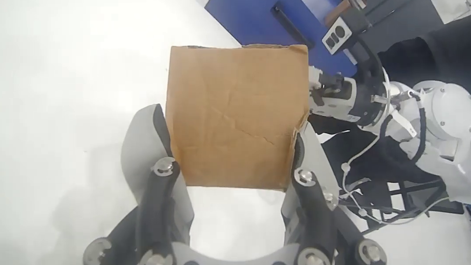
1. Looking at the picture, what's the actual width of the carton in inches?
approx. 3.1 inches
